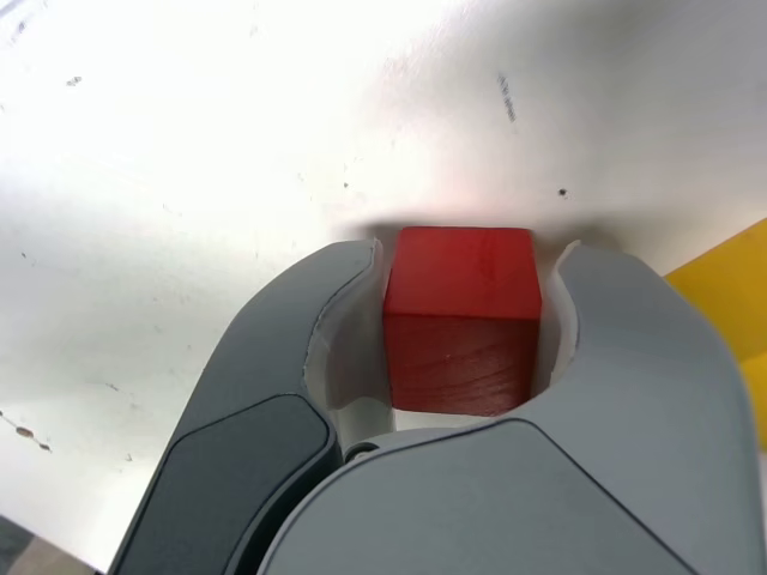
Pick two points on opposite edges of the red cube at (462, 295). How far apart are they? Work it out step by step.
True size ≈ 5.4 cm
Edge pixels: (459, 412), (464, 227)
Size in the image = √((464 − 459)² + (412 − 227)²) = 185 px
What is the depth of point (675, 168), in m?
0.12
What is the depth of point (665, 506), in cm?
5.2
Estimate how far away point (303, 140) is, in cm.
13.6
